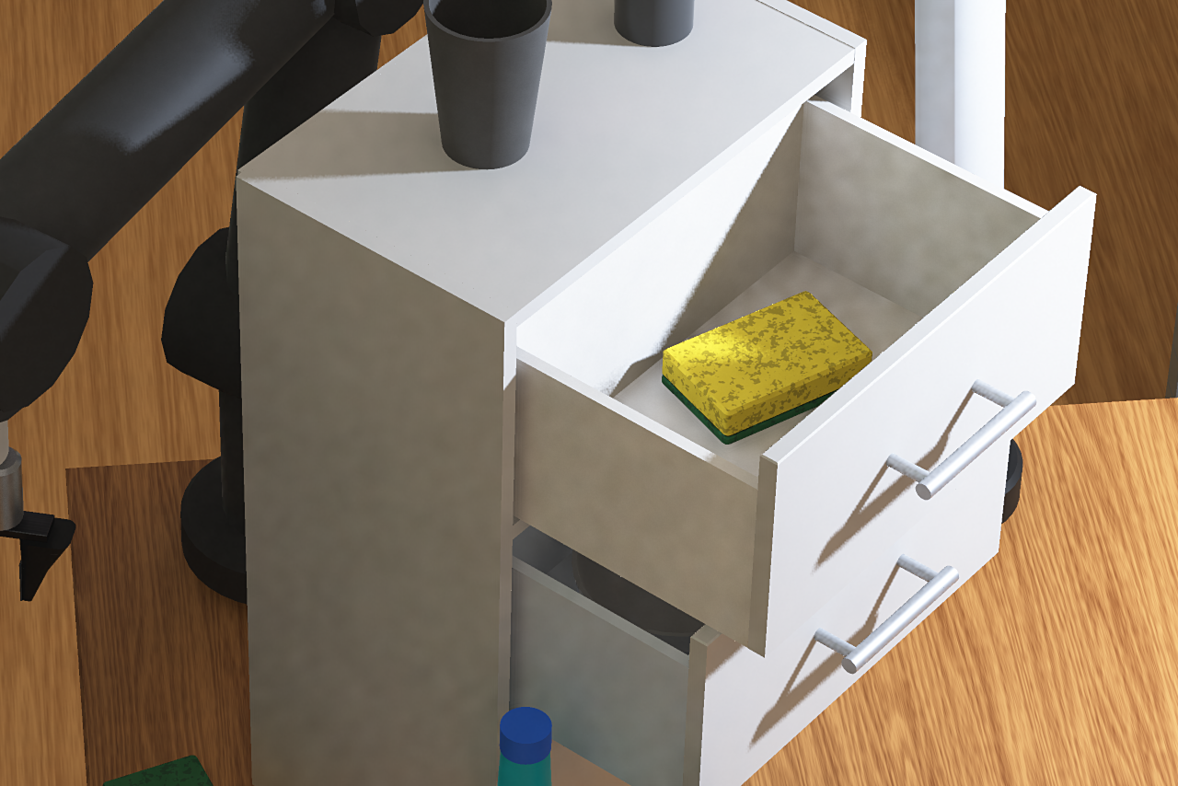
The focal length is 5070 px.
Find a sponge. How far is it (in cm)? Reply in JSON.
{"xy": [764, 366], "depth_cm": 296.1}
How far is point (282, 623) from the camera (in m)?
3.078
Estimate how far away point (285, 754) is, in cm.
315.3
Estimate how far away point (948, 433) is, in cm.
288.3
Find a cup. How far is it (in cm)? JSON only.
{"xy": [487, 75], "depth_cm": 282.9}
